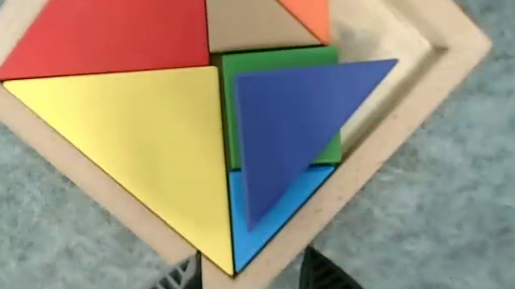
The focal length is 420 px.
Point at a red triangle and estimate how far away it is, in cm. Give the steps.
Location: (111, 27)
Edge pixels: (27, 30), (206, 18)
Apparent span = √((206 - 27)² + (30 - 18)²) = 179 px
Actual span ≈ 5.1 cm
Distance from the camera = focal length · actual span / apparent span = 420 · 5.1 / 179 = 12.0 cm
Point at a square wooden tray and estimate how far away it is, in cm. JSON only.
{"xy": [380, 143], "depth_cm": 12.5}
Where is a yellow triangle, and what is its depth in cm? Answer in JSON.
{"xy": [134, 137], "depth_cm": 12.6}
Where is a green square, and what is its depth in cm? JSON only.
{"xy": [234, 62], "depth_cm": 11.9}
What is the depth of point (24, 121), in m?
0.13
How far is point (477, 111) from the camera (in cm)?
12.7
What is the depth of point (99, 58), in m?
0.12
